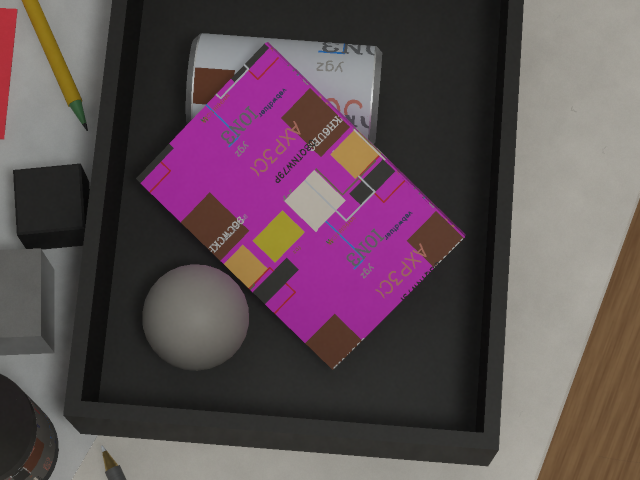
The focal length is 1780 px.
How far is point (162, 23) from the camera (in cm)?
120.0
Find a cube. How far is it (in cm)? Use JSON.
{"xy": [51, 206], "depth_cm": 112.6}
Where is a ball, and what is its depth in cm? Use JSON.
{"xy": [195, 317], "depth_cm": 108.2}
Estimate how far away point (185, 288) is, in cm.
108.8
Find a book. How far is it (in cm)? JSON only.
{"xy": [300, 206], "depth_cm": 111.4}
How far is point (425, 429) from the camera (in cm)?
105.7
